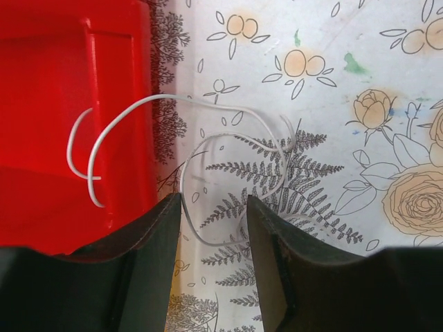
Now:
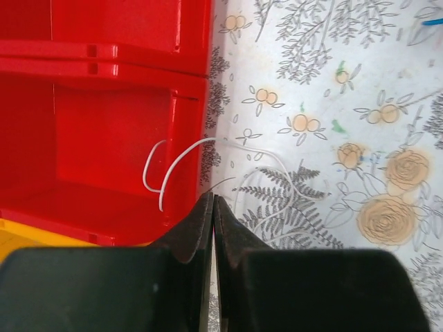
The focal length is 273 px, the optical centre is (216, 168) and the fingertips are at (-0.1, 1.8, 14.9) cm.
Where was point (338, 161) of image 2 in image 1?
[354, 119]
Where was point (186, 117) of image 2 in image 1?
[115, 65]
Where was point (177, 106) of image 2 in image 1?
[98, 49]
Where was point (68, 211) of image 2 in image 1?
out of view
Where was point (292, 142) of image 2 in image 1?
[284, 95]
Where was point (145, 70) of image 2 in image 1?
out of view
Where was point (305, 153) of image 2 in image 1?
[304, 109]
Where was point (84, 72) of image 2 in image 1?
out of view
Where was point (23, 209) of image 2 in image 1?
out of view
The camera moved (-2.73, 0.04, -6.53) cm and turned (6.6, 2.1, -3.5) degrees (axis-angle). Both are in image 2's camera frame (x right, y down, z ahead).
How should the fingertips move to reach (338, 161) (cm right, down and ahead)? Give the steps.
Same point in image 1: (354, 119)
Lens distortion: small
Corrected for the turn = (354, 119) rotated by (-6.6, -2.1, 3.5) degrees = (342, 159)
Disparity in x = 342 - 338 = 4 px, too small to triangulate
Depth by eye ≈ 20.6 cm
Right of the camera = (x - centre x) · depth / focal length = (338 - 216) · 20.6 / 273 = 9.2 cm
Down from the camera = (y - centre y) · depth / focal length = (161 - 168) · 20.6 / 273 = -0.5 cm
From the fingertips = (right, down, depth) - fingertips = (9.2, -0.5, 20.6) - (-0.1, 1.8, 14.9) = (9.3, -2.3, 5.7) cm
Between the fingers? no
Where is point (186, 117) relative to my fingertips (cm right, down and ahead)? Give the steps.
Same point in image 1: (115, 65)
Lens distortion: small
Corrected for the turn = (115, 65) rotated by (-6.6, -2.1, 3.5) degrees = (113, 92)
Disparity in x = 113 - 186 = -73 px
Pixels from centre = 113 - 216 = -103 px
Depth = (focal length · move right - pixels from centre · move ahead) / disparity = (273 · (-2.73) - (-103) · (-6.53)) / (-73) = (-745.29 - 672.59) / (-73) = -1417.88 / (-73) = 19.4 cm
Right of the camera = (x - centre x) · depth / focal length = (186 - 216) · 19.4 / 273 = -2.1 cm
Down from the camera = (y - centre y) · depth / focal length = (117 - 168) · 19.4 / 273 = -3.6 cm
From the fingertips = (right, down, depth) - fingertips = (-2.1, -3.6, 19.4) - (-0.1, 1.8, 14.9) = (-2.0, -5.4, 4.5) cm
Between the fingers? no
